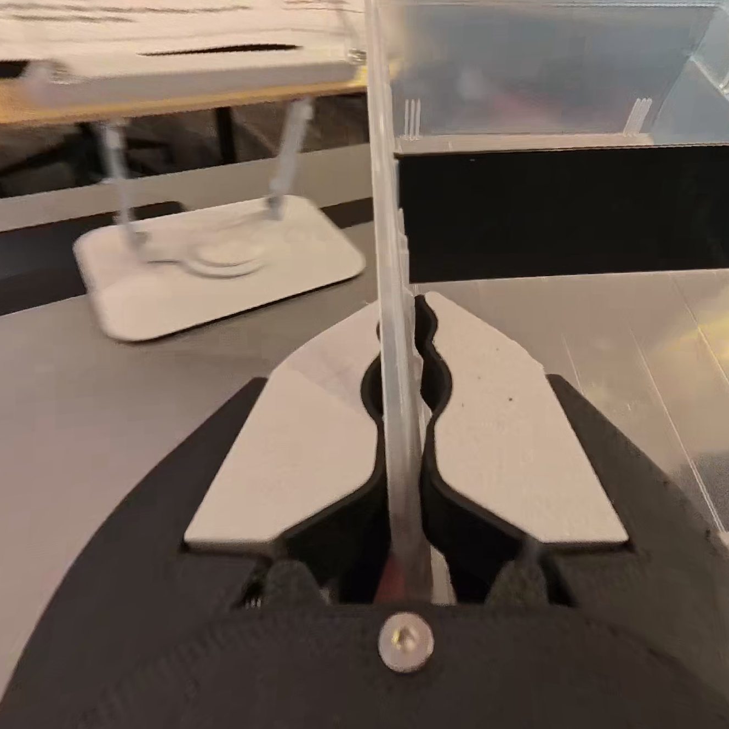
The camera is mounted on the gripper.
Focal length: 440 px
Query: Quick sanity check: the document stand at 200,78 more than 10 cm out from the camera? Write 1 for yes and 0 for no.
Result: 1
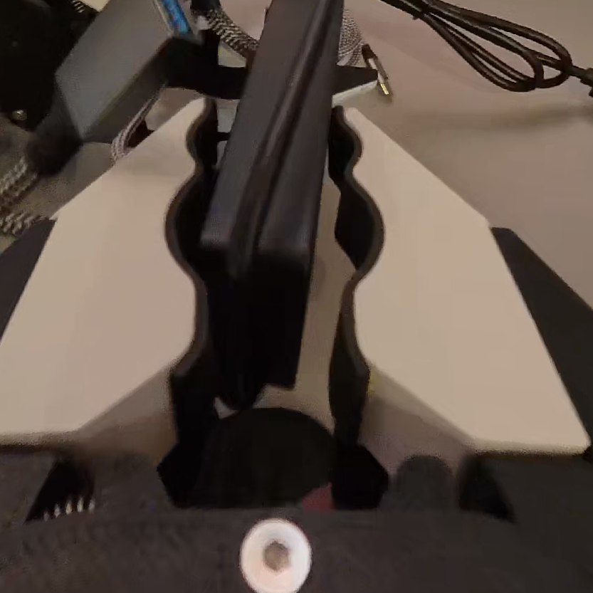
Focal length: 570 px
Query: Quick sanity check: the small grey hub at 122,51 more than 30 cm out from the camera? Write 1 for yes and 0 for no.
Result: 0
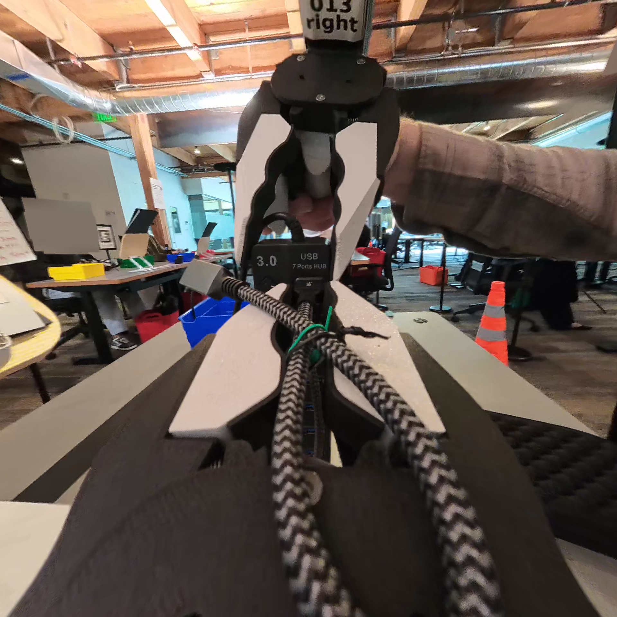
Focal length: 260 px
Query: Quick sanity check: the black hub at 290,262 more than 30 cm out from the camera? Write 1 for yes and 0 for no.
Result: 0
